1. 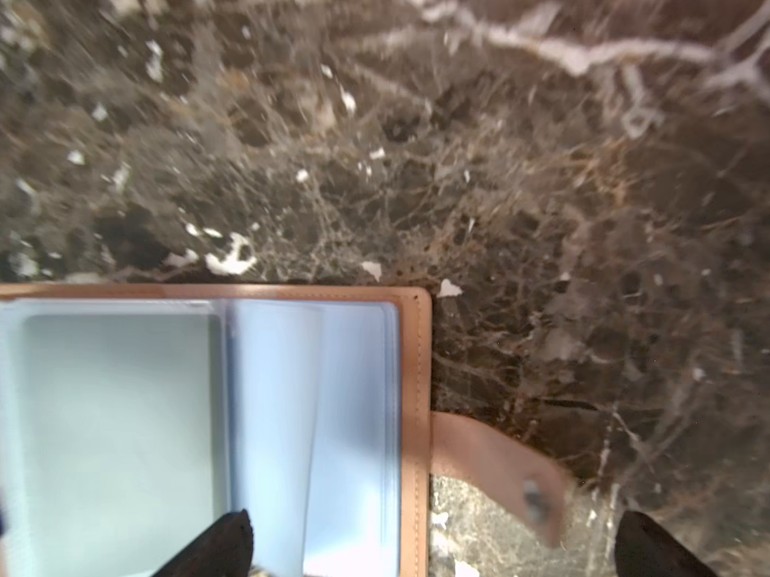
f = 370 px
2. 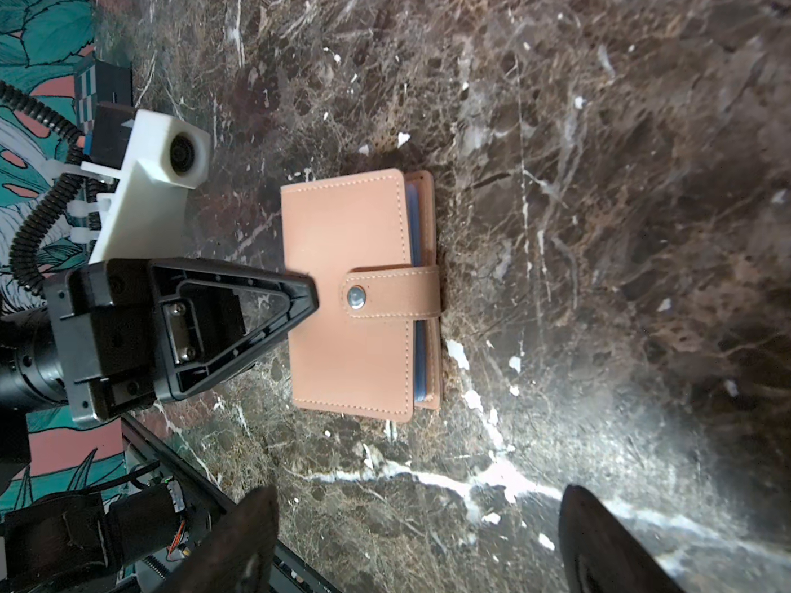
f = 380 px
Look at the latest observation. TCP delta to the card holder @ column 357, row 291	left: 2.8 centimeters, up: 0.7 centimeters and forward: 9.5 centimeters
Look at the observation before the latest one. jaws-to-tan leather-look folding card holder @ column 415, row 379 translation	left: 0.6 centimeters, up: 1.2 centimeters and forward: 4.4 centimeters
